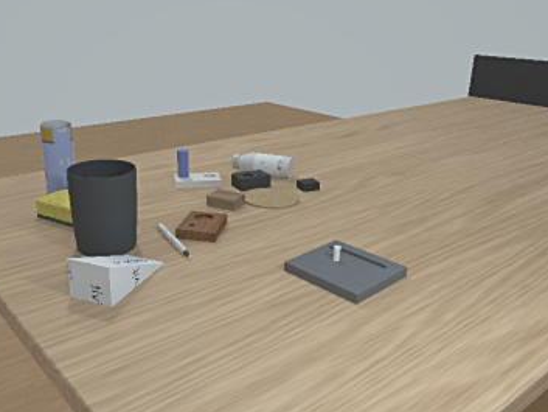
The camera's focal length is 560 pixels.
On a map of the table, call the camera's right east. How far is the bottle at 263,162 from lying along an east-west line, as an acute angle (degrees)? about 18°
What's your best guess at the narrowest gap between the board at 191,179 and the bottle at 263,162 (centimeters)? about 5 cm
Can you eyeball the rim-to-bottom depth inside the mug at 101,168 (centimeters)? about 11 cm
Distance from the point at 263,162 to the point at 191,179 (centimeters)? about 15 cm
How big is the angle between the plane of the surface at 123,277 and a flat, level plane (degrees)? about 90°
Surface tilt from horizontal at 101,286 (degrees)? about 90°
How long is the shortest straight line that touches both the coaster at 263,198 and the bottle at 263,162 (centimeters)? about 6 cm
